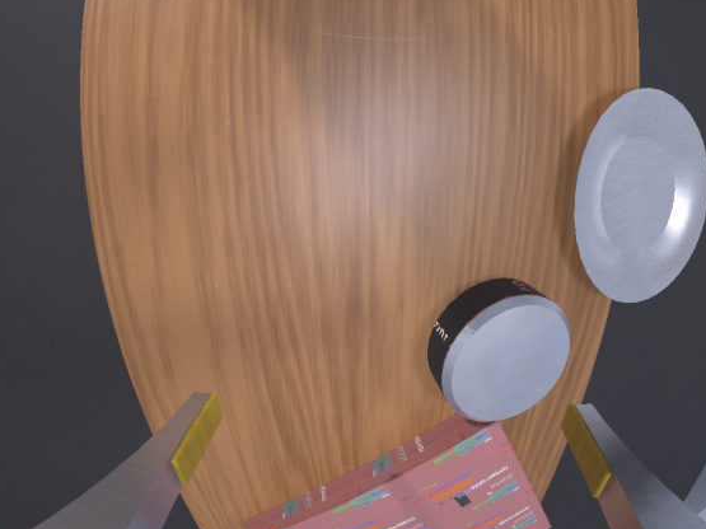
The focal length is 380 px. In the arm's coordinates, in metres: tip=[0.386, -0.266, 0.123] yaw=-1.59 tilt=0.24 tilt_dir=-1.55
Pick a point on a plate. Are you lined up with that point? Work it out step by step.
Plate: at (640, 195)
Spot straight below the gripper: (346, 280)
Error right in the picture ≈ 0.197 m
Error up in the picture ≈ 0.056 m
Picture right, in the arm's axes = (cos(yaw), sin(yaw)) = (cos(-1.59), sin(-1.59)) = (-0.019, -1.000)
Picture up, in the arm's axes = (-sin(yaw), cos(yaw)) = (1.000, -0.019)
Move = error right * picture right + error up * picture up = 0.197 * (-0.019, -1.000) + 0.056 * (1.000, -0.019) = (0.052, -0.198) m
Goal = tip + move = (0.386, -0.266) + (0.052, -0.198) = (0.438, -0.464) m
Length of the move = sqrt(0.052^2 + (-0.198)^2) = 0.205 m
Lined up (within 0.02 m)? 0.205 >= 0.02, so no
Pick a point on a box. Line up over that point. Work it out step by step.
Box: at (408, 515)
Spot straight below the gripper: (346, 280)
Error right in the picture ≈ 0.038 m
Error up in the picture ≈ -0.178 m
Picture right, in the arm's axes = (cos(yaw), sin(yaw)) = (cos(-1.59), sin(-1.59)) = (-0.019, -1.000)
Picture up, in the arm's axes = (-sin(yaw), cos(yaw)) = (1.000, -0.019)
Move = error right * picture right + error up * picture up = 0.038 * (-0.019, -1.000) + (-0.178) * (1.000, -0.019) = (-0.179, -0.035) m
Goal = tip + move = (0.386, -0.266) + (-0.179, -0.035) = (0.207, -0.301) m
Length of the move = sqrt((-0.179)^2 + (-0.035)^2) = 0.182 m
Lined up to begin with (within 0.02 m)? 0.182 >= 0.02, so no
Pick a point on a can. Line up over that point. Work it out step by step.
Can: at (498, 349)
Spot straight below the gripper: (346, 280)
Error right in the picture ≈ 0.076 m
Error up in the picture ≈ -0.030 m
Picture right, in the arm's axes = (cos(yaw), sin(yaw)) = (cos(-1.59), sin(-1.59)) = (-0.019, -1.000)
Picture up, in the arm's axes = (-sin(yaw), cos(yaw)) = (1.000, -0.019)
Move = error right * picture right + error up * picture up = 0.076 * (-0.019, -1.000) + (-0.030) * (1.000, -0.019) = (-0.031, -0.075) m
Goal = tip + move = (0.386, -0.266) + (-0.031, -0.075) = (0.355, -0.341) m
Length of the move = sqrt((-0.031)^2 + (-0.075)^2) = 0.081 m
Lined up to begin with (within 0.02 m)? 0.081 >= 0.02, so no
